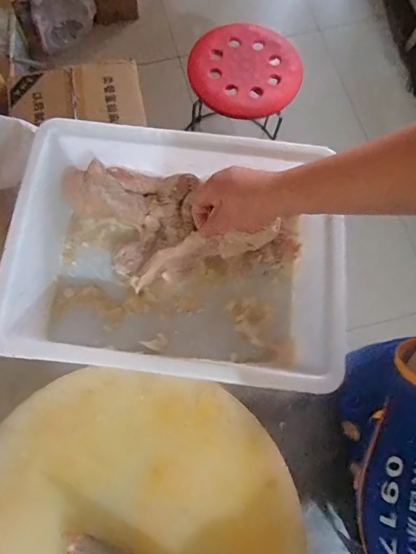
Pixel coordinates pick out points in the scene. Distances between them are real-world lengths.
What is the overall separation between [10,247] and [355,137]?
139.3cm

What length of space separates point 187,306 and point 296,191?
0.846ft

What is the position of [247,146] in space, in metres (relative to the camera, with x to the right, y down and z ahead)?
(0.053, -0.179, 0.569)

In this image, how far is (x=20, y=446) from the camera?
51.4cm

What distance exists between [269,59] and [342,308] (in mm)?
853

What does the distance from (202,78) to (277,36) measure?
235 mm

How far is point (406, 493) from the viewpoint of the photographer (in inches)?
11.86

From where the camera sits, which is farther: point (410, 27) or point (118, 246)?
point (410, 27)

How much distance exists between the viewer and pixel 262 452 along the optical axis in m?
0.530

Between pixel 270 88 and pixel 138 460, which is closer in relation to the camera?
pixel 138 460

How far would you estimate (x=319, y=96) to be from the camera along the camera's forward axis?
5.098 ft

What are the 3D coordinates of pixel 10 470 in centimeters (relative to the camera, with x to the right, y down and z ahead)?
(-23.8, 23.3, 50.7)

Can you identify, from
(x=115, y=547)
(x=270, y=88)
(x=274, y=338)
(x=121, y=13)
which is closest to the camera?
(x=115, y=547)

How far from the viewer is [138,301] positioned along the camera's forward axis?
614 millimetres

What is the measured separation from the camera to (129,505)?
0.509 meters

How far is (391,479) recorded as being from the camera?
32.2 cm

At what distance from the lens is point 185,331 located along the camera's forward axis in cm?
62.1

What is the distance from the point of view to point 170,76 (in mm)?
1477

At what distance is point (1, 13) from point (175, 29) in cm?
66.4

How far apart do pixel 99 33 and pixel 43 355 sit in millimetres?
1517

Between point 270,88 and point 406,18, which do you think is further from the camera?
point 406,18

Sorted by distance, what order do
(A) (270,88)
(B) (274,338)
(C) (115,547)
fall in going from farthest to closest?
(A) (270,88) → (B) (274,338) → (C) (115,547)

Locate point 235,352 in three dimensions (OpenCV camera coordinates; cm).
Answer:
(4.0, 10.9, 62.1)
